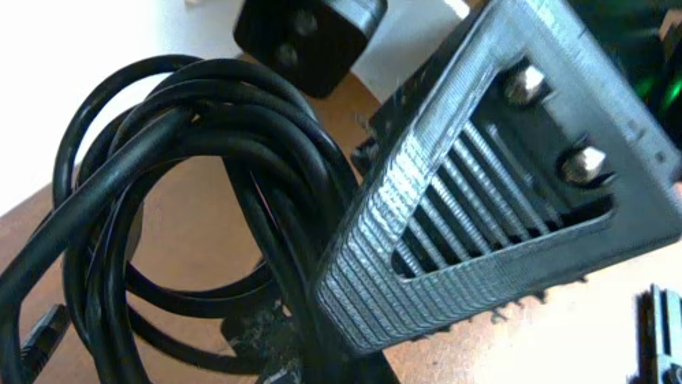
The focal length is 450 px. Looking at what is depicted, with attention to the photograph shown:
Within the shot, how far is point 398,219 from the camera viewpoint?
0.078 meters

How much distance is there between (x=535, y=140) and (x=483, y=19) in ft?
0.086

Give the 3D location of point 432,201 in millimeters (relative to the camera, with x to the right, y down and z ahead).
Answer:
(17, 2, 82)

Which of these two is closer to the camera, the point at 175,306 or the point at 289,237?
the point at 289,237

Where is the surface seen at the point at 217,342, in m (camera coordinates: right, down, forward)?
(-0.123, 0.151, 0.440)

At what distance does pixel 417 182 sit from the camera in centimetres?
8.1

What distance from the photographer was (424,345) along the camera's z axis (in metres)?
0.451

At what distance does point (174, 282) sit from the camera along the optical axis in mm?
490

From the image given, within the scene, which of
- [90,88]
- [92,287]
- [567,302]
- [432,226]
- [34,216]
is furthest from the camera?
[90,88]

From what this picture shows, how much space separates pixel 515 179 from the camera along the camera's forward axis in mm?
88

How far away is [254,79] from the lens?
11.4cm

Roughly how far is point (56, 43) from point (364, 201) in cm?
61.6

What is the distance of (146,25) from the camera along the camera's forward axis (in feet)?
2.168

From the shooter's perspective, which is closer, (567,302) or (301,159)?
(301,159)

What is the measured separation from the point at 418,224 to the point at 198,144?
54 millimetres

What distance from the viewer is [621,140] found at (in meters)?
0.090

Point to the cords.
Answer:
(175, 228)

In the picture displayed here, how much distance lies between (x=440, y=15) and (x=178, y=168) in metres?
0.550
